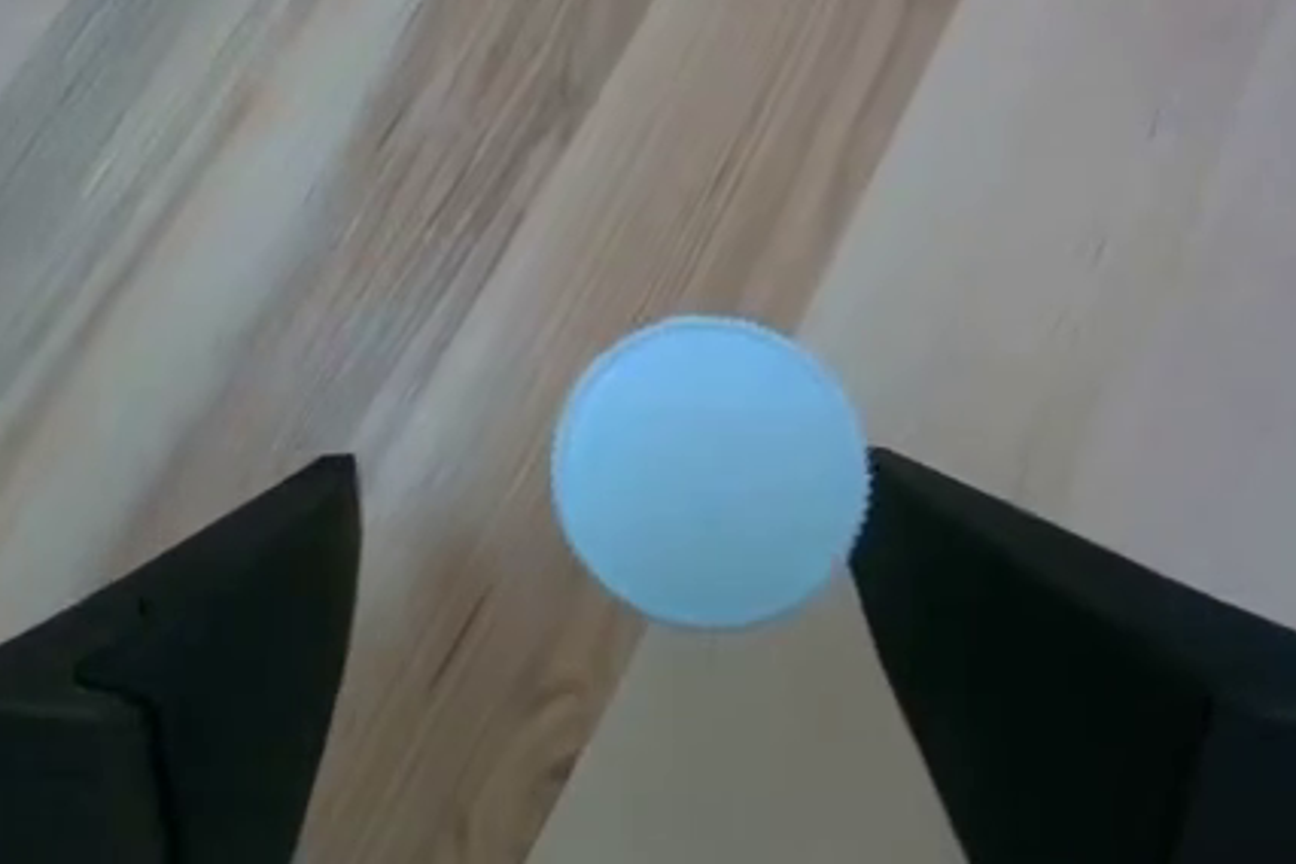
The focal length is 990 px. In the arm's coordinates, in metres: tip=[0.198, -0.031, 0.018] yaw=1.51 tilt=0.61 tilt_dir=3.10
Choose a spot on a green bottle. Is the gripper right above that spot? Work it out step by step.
Green bottle: pixel (710, 476)
Going straight down, the gripper lands at: (602, 497)
Error right in the image ≈ 0.007 m
Error up in the image ≈ -0.002 m
Image right, in the arm's axes = (cos(yaw), sin(yaw)) = (cos(1.51), sin(1.51)) = (0.061, 0.998)
Image up, in the arm's axes = (-sin(yaw), cos(yaw)) = (-0.998, 0.061)
Move = error right * image right + error up * image up = 0.007 * (0.061, 0.998) + (-0.002) * (-0.998, 0.061) = (0.002, 0.007) m
New position = tip + move = (0.198, -0.031) + (0.002, 0.007) = (0.200, -0.024) m
Length of the move = sqrt(0.002^2 + 0.007^2) = 0.007 m
Lined up (within 0.02 m)? 0.007 < 0.02, so yes
